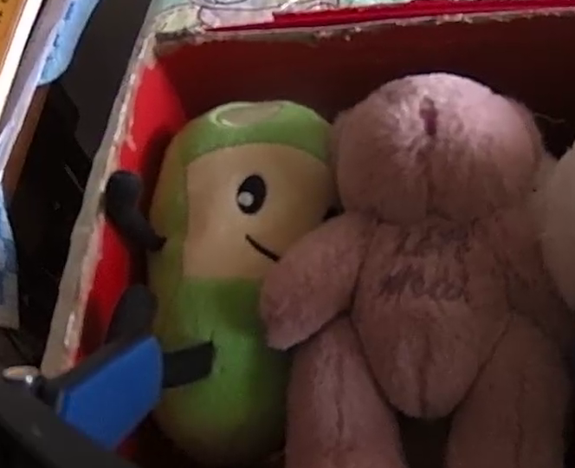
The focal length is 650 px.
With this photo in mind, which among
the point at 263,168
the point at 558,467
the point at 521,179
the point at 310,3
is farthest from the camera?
the point at 310,3

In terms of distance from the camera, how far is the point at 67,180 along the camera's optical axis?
652 millimetres

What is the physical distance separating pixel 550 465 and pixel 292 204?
0.111m

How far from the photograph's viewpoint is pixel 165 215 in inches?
8.46

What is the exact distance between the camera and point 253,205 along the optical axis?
0.205 m

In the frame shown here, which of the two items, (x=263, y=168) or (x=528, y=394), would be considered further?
(x=263, y=168)

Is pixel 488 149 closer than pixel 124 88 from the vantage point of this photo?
Yes

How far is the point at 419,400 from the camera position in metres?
0.173

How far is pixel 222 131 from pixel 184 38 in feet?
0.149

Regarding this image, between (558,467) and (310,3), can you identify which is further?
(310,3)

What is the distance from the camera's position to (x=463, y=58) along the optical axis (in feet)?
0.754

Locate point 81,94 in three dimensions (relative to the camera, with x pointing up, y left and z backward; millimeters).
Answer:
(182, 282, -831)

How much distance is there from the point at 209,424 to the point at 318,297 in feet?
0.180

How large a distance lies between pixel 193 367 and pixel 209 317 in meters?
0.016

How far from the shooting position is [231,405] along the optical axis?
193 mm

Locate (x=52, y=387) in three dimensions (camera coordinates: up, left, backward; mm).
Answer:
(-27, 41, -104)

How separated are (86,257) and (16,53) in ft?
1.042

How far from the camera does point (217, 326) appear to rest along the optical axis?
19.4 centimetres

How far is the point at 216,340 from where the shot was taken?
193 millimetres

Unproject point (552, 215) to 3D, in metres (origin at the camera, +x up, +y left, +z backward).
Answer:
(0.004, -0.069, -0.159)

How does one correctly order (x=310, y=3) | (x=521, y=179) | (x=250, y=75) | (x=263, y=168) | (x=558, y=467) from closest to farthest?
(x=558, y=467) → (x=521, y=179) → (x=263, y=168) → (x=250, y=75) → (x=310, y=3)

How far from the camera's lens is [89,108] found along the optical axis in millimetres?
850
